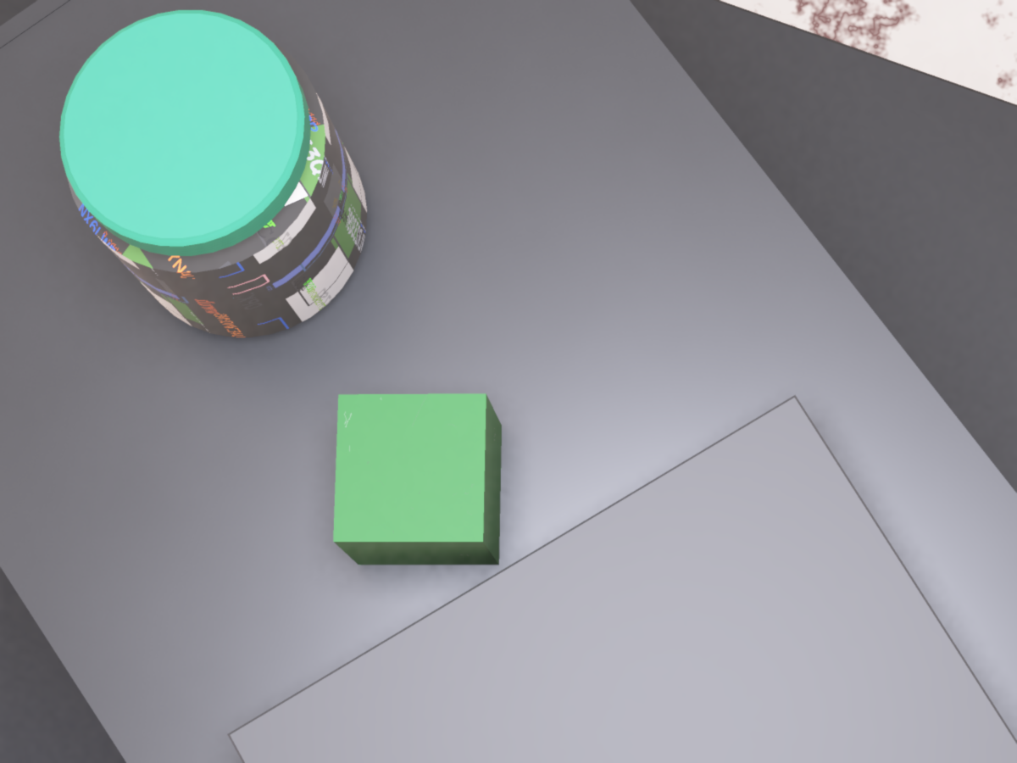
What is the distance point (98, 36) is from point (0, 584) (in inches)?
14.46

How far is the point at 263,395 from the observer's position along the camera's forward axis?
32.97 inches

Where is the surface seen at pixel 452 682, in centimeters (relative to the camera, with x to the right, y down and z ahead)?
(-1.9, 9.9, 76.5)

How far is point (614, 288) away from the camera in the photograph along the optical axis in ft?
2.734

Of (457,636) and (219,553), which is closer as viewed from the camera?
(457,636)

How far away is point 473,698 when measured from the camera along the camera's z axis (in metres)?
0.763

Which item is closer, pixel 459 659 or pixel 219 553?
pixel 459 659

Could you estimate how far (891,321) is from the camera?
1131mm

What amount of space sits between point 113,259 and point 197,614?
136mm

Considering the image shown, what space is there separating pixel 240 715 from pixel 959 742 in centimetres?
24.7

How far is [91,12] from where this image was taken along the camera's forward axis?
0.879 m

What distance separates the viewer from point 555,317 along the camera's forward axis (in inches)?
32.80

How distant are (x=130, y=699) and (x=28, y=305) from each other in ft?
0.495

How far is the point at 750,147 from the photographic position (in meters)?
1.159

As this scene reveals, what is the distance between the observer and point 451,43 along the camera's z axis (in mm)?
861

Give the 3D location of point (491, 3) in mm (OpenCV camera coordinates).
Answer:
(-6, -140, 863)
